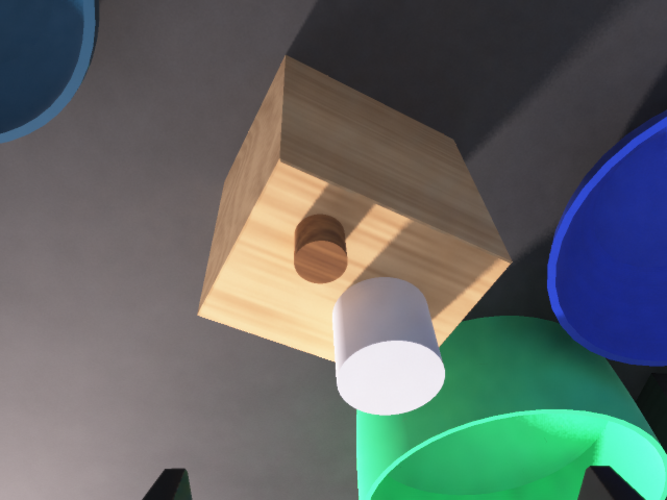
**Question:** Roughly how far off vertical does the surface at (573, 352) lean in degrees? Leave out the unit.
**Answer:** 3

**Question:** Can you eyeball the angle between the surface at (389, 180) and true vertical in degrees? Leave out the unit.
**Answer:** 0

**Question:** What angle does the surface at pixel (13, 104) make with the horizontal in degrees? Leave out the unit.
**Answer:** 53

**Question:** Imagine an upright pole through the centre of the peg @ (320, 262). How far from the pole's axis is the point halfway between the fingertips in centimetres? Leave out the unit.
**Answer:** 1.7

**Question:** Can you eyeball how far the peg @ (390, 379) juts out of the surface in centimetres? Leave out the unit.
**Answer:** 2.4

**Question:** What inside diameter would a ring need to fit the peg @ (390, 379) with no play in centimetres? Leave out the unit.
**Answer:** 2.7

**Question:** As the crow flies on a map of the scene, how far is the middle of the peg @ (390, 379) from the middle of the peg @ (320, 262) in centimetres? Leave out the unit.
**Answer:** 3.2

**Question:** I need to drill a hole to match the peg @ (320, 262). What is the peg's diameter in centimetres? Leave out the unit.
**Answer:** 1.3

